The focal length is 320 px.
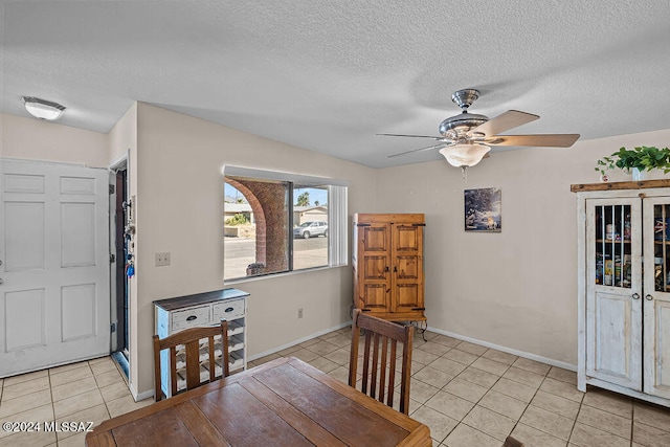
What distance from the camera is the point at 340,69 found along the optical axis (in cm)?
194

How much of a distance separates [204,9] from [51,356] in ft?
11.9

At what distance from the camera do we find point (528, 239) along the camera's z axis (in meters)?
3.65

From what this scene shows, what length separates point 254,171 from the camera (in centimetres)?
345

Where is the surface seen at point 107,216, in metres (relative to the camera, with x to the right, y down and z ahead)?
(-2.49, -0.08, 3.54)

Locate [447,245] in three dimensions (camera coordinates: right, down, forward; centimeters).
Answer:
(150, 29, 432)

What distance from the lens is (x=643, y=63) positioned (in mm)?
1775

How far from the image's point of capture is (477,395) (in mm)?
2875

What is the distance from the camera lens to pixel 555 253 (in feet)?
11.4

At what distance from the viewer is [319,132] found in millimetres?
3287

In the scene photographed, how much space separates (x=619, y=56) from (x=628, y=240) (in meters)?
1.73

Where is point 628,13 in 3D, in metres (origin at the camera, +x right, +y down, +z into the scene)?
(1.23, -0.88, 1.36)

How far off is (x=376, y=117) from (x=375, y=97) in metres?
0.43

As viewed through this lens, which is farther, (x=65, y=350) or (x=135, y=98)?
(x=65, y=350)

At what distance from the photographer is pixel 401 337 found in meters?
1.64

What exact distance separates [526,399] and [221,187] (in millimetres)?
3371

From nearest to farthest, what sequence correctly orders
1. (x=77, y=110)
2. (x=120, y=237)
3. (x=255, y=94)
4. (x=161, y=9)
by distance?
(x=161, y=9) < (x=255, y=94) < (x=77, y=110) < (x=120, y=237)

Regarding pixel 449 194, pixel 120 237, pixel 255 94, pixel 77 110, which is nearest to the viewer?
pixel 255 94

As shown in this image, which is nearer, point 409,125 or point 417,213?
point 409,125

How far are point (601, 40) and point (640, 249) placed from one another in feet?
6.43

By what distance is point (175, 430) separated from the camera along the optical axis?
48.7 inches

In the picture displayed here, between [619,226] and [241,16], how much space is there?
325cm

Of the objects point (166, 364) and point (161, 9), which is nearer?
point (161, 9)
